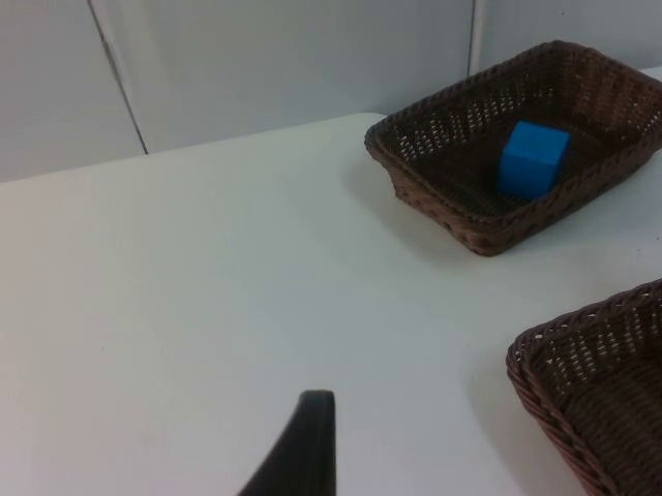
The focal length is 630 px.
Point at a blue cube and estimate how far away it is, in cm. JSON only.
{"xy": [533, 160], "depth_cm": 58.4}
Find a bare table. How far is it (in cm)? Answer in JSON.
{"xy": [207, 289], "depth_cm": 59.8}
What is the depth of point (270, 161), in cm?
72.7
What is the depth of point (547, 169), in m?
0.583
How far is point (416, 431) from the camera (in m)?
0.481
